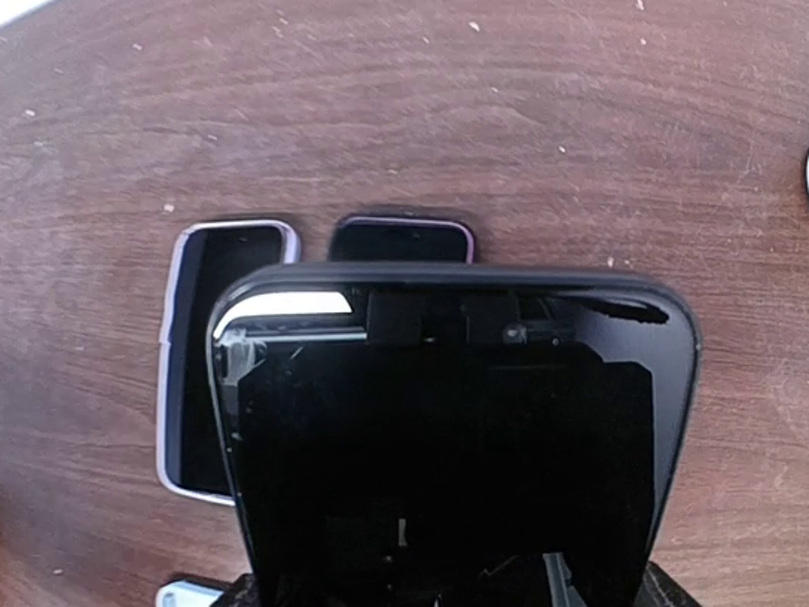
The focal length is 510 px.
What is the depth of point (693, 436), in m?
0.22
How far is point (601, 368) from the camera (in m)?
0.07
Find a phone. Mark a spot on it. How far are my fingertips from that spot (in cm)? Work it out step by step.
Where the fingertips would meet: at (451, 599), depth ≈ 9.2 cm
Phone: at (365, 237), depth ≈ 24.9 cm
Forward = object depth - fingertip depth = 24.9 - 9.2 = 15.7 cm
Right of the fingertips ≈ -4.1 cm
Down from the fingertips ≈ -10.1 cm
Total distance = √(forward² + right² + down²) = √(15.7² + (-4.1)² + (-10.1)²) = 19.1 cm
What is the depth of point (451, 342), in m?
0.07
